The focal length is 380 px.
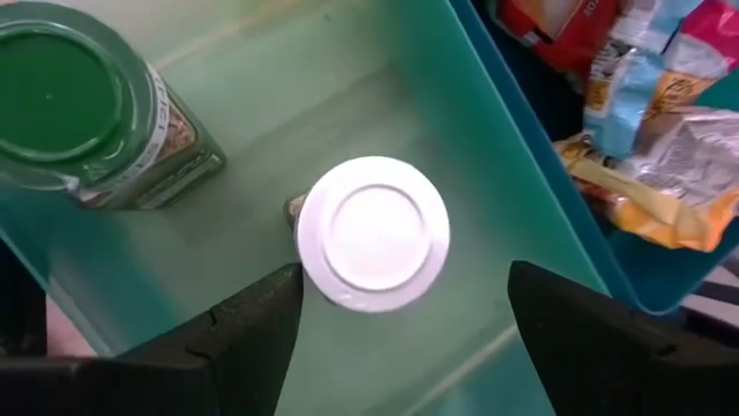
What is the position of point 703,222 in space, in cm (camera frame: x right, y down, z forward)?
(13.6, 0.4, 15.2)

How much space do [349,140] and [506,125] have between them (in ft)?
0.28

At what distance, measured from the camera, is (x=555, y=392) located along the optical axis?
85 millimetres

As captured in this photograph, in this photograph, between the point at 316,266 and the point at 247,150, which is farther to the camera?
the point at 247,150

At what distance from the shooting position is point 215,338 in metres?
0.06

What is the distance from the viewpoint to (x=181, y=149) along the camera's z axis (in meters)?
0.12

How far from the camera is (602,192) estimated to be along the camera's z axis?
20.3 centimetres

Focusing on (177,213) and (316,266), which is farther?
(177,213)

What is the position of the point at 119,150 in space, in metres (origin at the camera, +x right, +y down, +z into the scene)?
(-0.062, -0.015, 0.091)

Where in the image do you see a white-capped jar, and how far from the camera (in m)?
(372,235), 0.110 m

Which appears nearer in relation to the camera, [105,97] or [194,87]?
[105,97]

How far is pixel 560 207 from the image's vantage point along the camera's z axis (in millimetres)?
171

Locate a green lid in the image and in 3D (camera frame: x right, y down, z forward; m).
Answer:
[64, 98], at (-0.073, -0.027, 0.088)

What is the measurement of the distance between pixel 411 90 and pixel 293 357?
0.17m

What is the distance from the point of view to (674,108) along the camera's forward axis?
0.18m

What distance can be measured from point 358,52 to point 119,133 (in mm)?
151

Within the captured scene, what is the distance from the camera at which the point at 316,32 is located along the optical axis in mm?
207

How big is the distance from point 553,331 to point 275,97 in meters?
0.18

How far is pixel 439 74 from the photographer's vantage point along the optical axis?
223 millimetres
